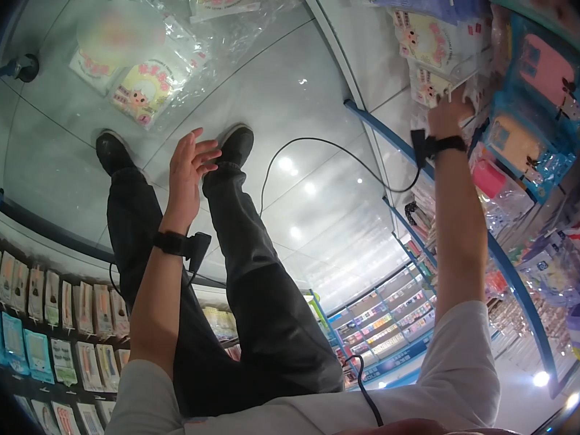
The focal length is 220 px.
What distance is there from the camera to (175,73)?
1.392ft

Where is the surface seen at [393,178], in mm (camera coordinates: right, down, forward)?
(601, -220, 1190)

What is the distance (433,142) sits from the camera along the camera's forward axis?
0.312m

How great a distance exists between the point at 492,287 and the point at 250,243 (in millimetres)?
1191

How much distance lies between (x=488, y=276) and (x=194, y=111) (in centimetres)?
151.1

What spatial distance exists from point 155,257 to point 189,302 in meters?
0.190

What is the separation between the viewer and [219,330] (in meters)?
1.246

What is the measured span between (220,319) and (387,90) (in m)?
1.542

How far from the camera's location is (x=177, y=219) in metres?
0.333

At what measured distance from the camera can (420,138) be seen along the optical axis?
320mm

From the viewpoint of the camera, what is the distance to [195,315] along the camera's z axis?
16.99 inches

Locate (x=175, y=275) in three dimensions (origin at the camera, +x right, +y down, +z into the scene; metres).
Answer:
(-0.193, 0.100, 0.334)

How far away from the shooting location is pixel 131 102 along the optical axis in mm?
416

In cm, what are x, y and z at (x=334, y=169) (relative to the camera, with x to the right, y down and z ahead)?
(23.9, -25.2, 115.0)

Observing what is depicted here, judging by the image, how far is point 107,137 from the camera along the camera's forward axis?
468 millimetres

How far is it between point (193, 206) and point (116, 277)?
279mm

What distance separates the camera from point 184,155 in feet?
1.042

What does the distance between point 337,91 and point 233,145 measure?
45.0 centimetres

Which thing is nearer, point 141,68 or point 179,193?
point 179,193
